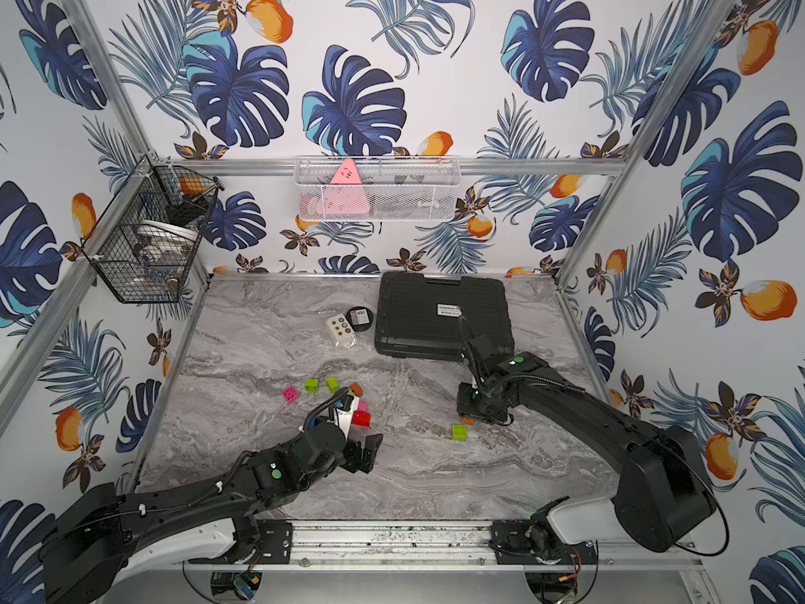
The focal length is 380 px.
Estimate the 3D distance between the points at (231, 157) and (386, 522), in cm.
92.3
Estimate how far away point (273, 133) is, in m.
0.905
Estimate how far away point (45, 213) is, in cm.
64.7
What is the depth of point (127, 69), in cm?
79.5
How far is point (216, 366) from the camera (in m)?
1.034
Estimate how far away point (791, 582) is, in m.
0.580
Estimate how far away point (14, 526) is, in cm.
58.3
